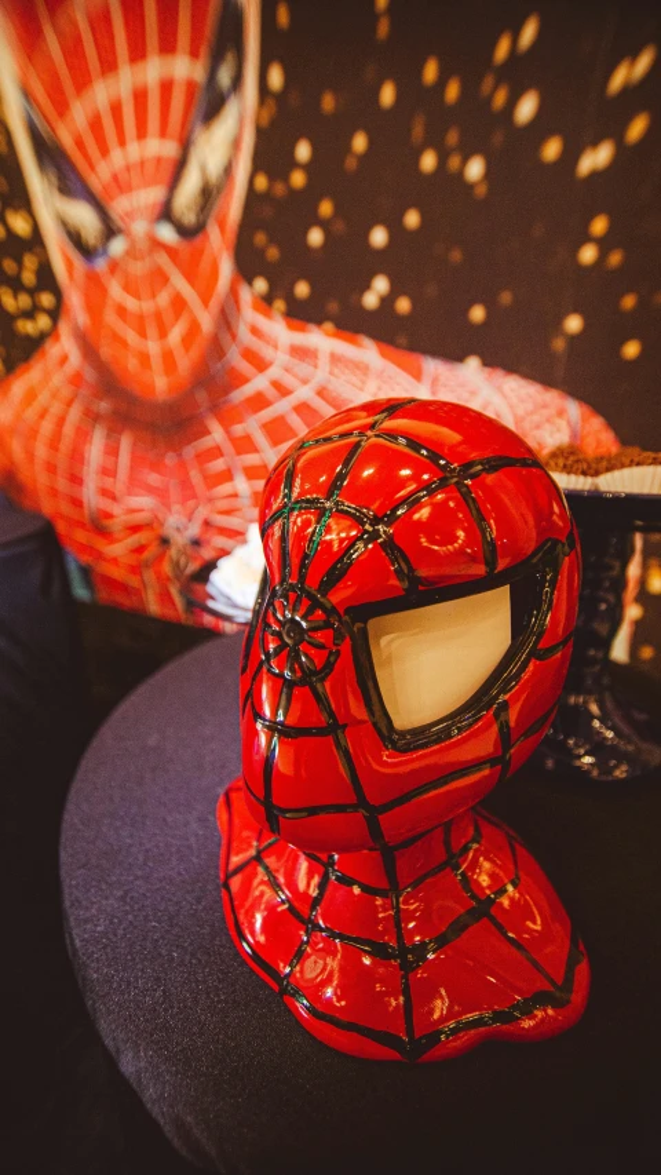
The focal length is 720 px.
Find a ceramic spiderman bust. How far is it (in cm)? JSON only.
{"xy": [405, 736], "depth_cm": 25.2}
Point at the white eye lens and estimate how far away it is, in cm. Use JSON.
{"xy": [438, 654], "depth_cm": 25.3}
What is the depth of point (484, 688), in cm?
26.1
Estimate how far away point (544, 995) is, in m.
0.29
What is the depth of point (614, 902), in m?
0.36
